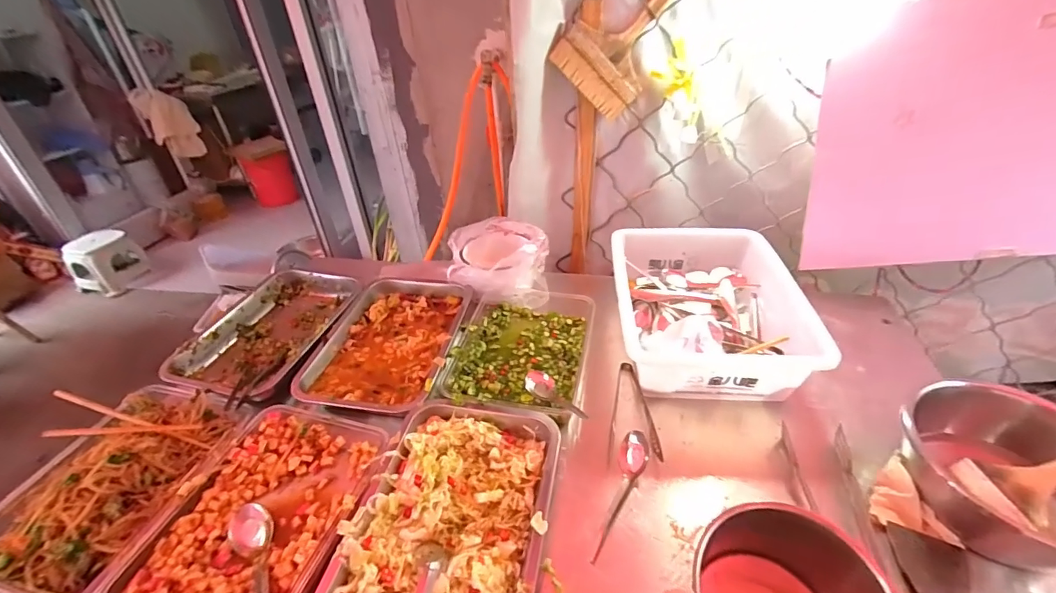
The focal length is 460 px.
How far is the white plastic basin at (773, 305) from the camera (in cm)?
77.4
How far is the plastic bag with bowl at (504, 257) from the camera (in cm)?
88.6
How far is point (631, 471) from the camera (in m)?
0.548
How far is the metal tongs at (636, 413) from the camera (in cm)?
66.3
